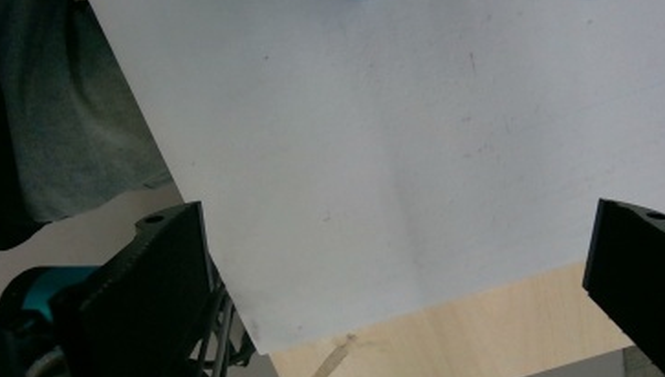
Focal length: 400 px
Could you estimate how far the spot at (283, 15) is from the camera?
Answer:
About 27.4 cm from the camera.
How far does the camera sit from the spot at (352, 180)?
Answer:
It's roughly 30.0 cm from the lens.
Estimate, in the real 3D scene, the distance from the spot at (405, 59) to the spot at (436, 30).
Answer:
The distance is about 2.9 cm.
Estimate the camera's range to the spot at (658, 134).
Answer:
It's roughly 28.2 cm from the lens.
